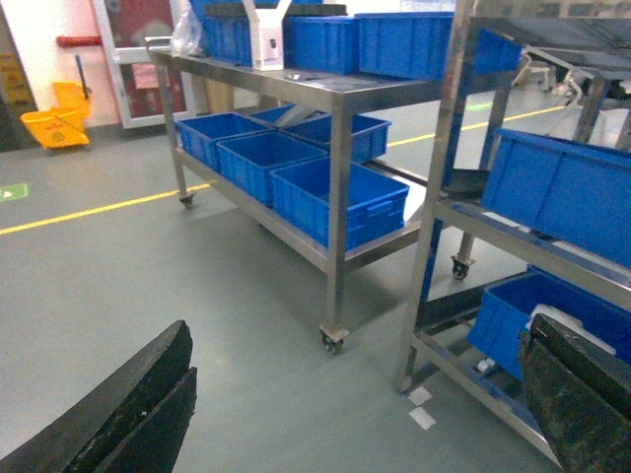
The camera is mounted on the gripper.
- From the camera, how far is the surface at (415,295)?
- 42.4 inches
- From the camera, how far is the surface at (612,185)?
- 27.1 inches
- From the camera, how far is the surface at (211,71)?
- 58.9 inches
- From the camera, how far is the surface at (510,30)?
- 32.2 inches
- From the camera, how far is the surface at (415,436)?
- 45.8 inches
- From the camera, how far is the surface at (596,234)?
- 28.4 inches
